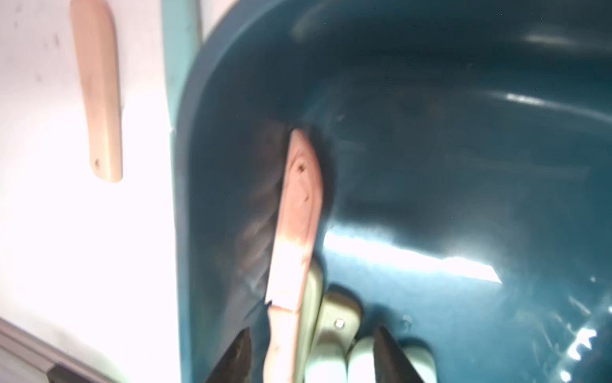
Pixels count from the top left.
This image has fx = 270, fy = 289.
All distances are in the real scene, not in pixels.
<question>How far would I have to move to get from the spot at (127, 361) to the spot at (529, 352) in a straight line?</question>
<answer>~324 mm</answer>
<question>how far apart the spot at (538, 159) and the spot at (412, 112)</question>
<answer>~48 mm</answer>
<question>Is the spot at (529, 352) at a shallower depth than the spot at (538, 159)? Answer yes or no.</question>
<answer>No</answer>
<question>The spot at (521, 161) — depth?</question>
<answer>~96 mm</answer>
